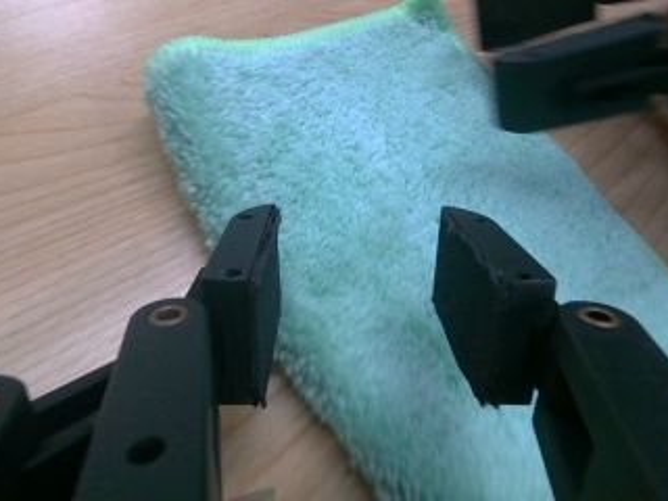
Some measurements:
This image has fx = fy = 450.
pixel <172, 134> vs pixel <552, 449> farther - Pixel <172, 134>
camera proximity pixel <573, 460> vs the towel at <378, 209> - Pixel <573, 460>
measured depth of pixel <92, 84> - 14 cm
